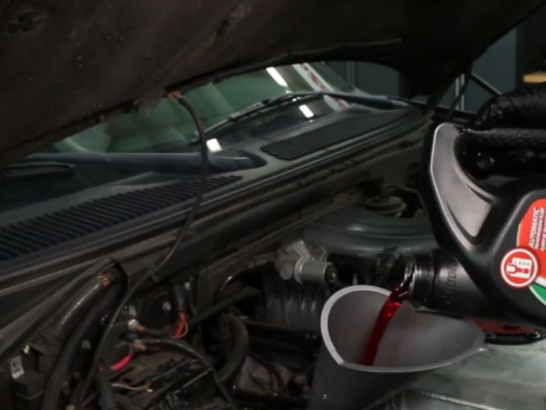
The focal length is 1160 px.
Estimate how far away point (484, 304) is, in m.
1.264
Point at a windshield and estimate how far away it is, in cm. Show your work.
Position in the image: (211, 107)
Endpoints: (52, 152), (343, 80)
Size in the image = sqrt((343 - 52)^2 + (152 - 80)^2) = 300 px
True size: about 52.1 cm
Distance from the camera = focal length * true size / size in the image = 1160 * 52.1 / 300 = 201.5 cm
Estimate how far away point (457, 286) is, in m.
1.265
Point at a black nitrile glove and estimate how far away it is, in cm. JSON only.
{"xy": [545, 104], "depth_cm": 138.4}
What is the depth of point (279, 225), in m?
1.749
